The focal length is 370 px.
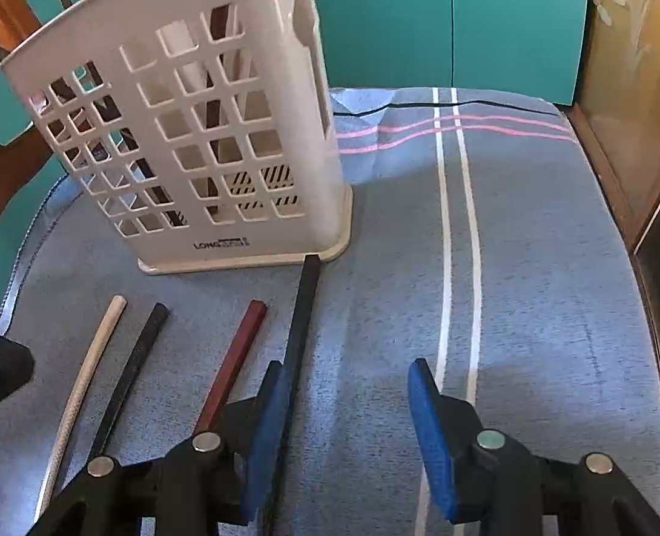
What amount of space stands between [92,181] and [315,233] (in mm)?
121

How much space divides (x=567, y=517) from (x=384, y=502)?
0.072 meters

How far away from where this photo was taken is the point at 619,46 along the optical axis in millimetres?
609

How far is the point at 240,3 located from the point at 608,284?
0.611ft

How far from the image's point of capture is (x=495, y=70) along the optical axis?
99.5 cm

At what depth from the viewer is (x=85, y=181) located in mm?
162

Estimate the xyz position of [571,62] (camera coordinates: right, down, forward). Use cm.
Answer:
(75.6, -66.7, 87.2)

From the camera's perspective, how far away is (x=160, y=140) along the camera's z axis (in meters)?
0.139

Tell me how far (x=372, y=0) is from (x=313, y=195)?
3.582ft

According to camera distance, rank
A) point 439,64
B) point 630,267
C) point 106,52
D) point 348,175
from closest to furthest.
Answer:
point 106,52 → point 630,267 → point 348,175 → point 439,64

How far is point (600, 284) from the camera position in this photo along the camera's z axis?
13.8 cm

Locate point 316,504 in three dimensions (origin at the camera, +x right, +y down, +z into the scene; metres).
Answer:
(-0.006, 0.087, 0.117)

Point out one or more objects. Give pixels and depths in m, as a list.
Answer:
- white perforated plastic utensil basket [187, 126]: 0.137 m

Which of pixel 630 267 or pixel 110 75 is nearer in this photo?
pixel 110 75

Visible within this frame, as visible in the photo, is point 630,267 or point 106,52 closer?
point 106,52

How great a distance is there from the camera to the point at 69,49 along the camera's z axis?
0.328ft

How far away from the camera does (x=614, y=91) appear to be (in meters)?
0.691

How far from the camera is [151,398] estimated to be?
0.520 feet
